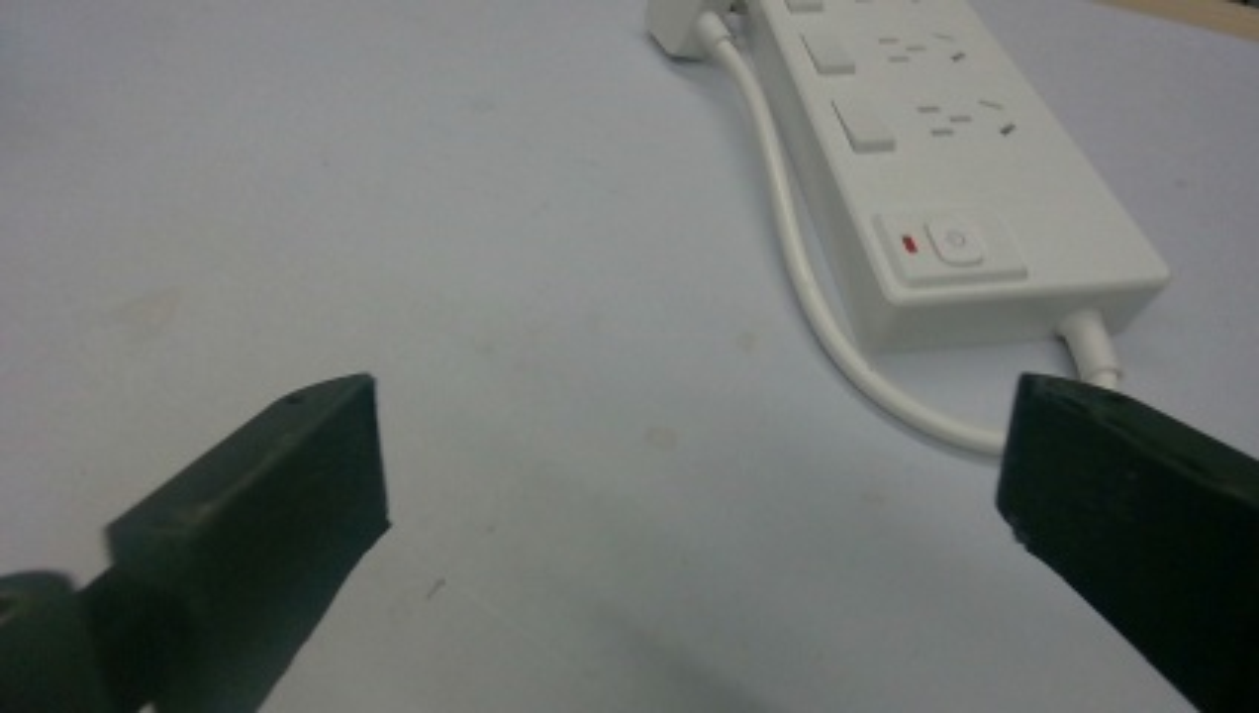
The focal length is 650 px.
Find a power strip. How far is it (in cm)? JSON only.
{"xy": [981, 236], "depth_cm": 19.0}
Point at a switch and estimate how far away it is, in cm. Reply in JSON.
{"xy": [832, 60], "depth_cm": 24.2}
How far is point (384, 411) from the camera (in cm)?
18.4
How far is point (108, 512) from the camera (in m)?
0.166
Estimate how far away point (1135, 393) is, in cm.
18.9
